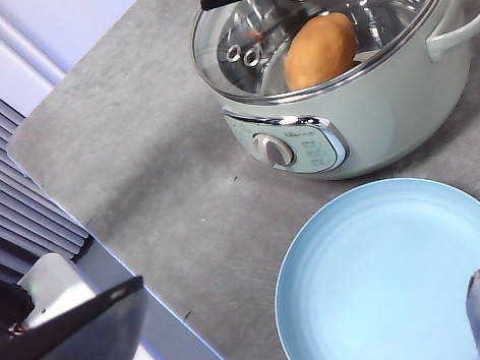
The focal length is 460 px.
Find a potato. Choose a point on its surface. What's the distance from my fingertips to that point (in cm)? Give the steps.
Where the fingertips would meet: at (308, 288), depth ≈ 13.4 cm
Potato: at (320, 51), depth ≈ 42.5 cm
Ahead = object depth - fingertip depth = 42.5 - 13.4 = 29.1 cm
Right of the fingertips ≈ 1.1 cm
Down from the fingertips ≈ -16.4 cm
Straight-line distance = sqrt(ahead^2 + right^2 + down^2) = sqrt(29.1^2 + 1.1^2 + (-16.4)^2) = 33.4 cm
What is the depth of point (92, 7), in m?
1.365
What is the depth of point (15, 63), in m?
1.325
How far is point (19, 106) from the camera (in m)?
1.385
